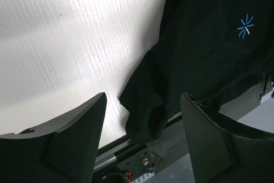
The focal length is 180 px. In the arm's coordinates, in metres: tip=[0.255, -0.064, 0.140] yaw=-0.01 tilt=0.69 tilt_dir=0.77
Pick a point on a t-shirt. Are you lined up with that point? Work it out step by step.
T-shirt: at (212, 44)
Where the gripper would land, going straight down: (97, 55)
Gap right in the image ≈ 0.214 m
Gap up in the image ≈ -0.010 m (measured parallel to the ground, though from here the point appears above the landing spot)
Image right, in the arm's axes = (cos(yaw), sin(yaw)) = (cos(-0.01), sin(-0.01)) = (1.000, -0.010)
Image up, in the arm's axes = (-sin(yaw), cos(yaw)) = (0.010, 1.000)
Move = gap right * image right + gap up * image up = 0.214 * (1.000, -0.010) + (-0.010) * (0.010, 1.000) = (0.214, -0.012) m
New position = tip + move = (0.255, -0.064) + (0.214, -0.012) = (0.469, -0.076) m
Length of the move = sqrt(0.214^2 + (-0.012)^2) = 0.214 m
Lined up (within 0.02 m)? 0.214 >= 0.02, so no
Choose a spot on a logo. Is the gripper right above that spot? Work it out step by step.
Logo: at (245, 26)
Where the gripper would land, going straight down: (97, 55)
Gap right in the image ≈ 0.324 m
Gap up in the image ≈ 0.014 m
Image right, in the arm's axes = (cos(yaw), sin(yaw)) = (cos(-0.01), sin(-0.01)) = (1.000, -0.010)
Image up, in the arm's axes = (-sin(yaw), cos(yaw)) = (0.010, 1.000)
Move = gap right * image right + gap up * image up = 0.324 * (1.000, -0.010) + 0.014 * (0.010, 1.000) = (0.324, 0.011) m
New position = tip + move = (0.255, -0.064) + (0.324, 0.011) = (0.579, -0.053) m
Length of the move = sqrt(0.324^2 + 0.011^2) = 0.324 m
Lined up (within 0.02 m)? 0.324 >= 0.02, so no
